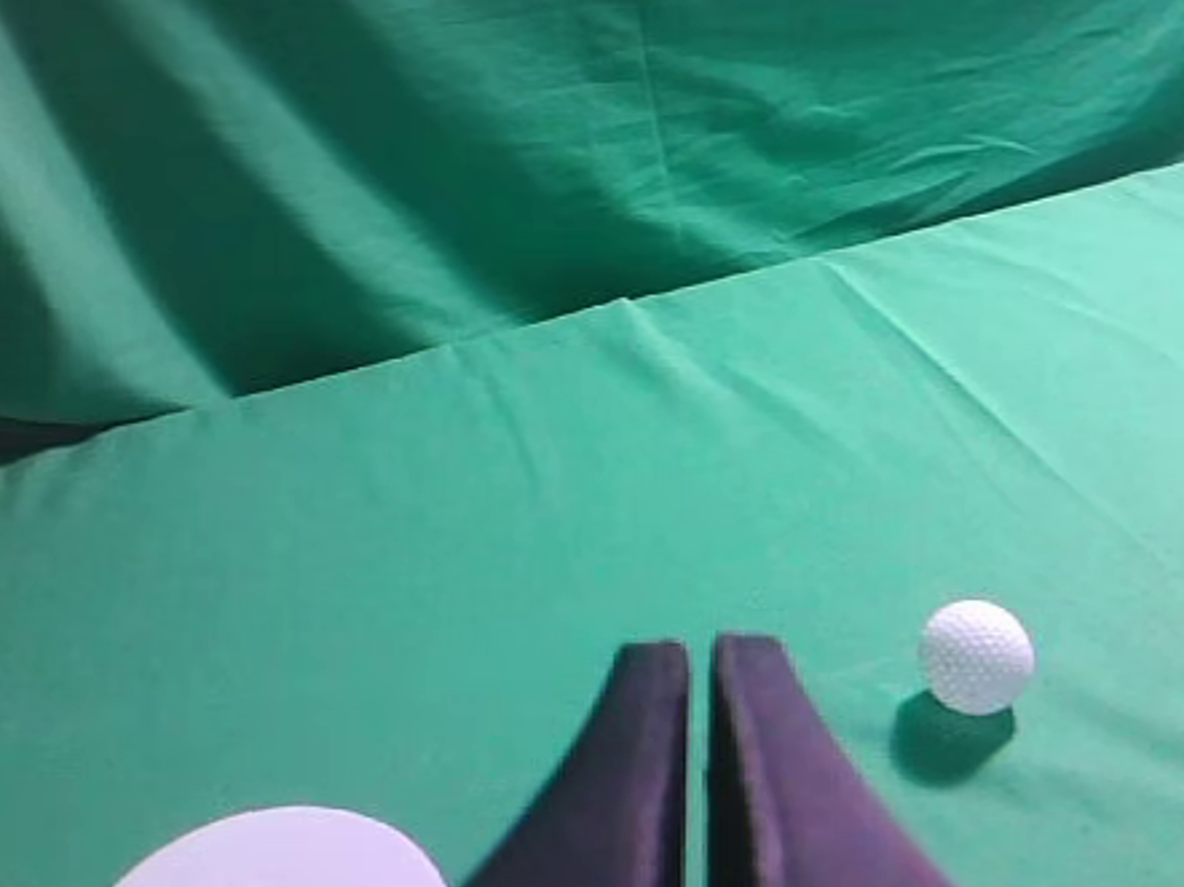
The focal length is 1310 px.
### Which way should the ball at pixel (976, 649) slide to get farther from the centre of the photo, left or right?
Options: right | left
right

### If the left and right halves of the photo were swapped, would the ball at pixel (976, 649) end up in the left half?
Options: yes | no
yes

